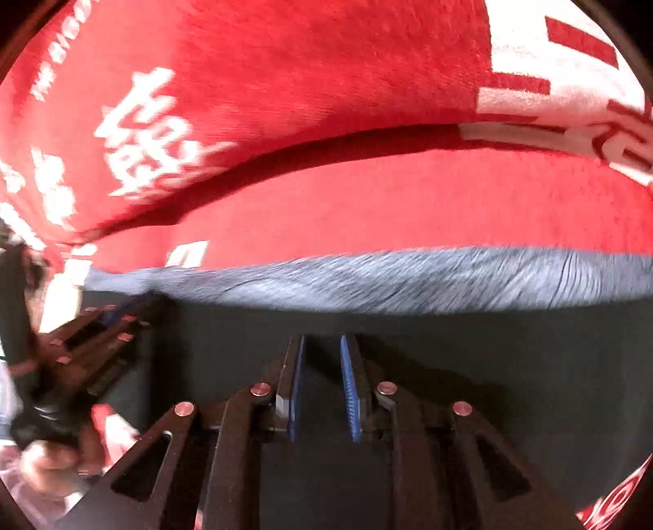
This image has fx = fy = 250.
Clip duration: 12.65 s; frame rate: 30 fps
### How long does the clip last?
12.65 s

### In this image, is the grey waistband near 407,281 over 8 centimeters away from the camera?
yes

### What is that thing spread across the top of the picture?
red fabric with white lettering

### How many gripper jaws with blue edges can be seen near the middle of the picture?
two

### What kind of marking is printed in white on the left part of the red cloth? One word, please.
writing

